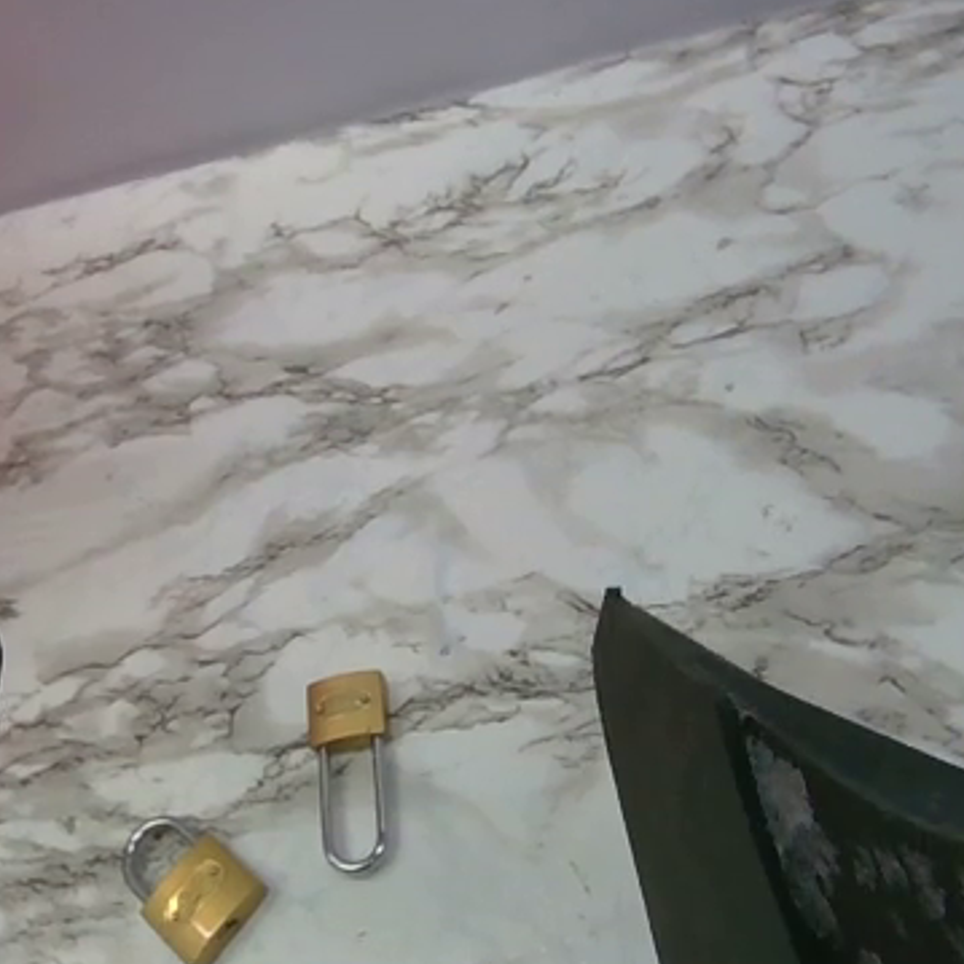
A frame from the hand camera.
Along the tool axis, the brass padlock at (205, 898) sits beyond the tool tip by 4.8 centimetres.
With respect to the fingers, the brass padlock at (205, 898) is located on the left.
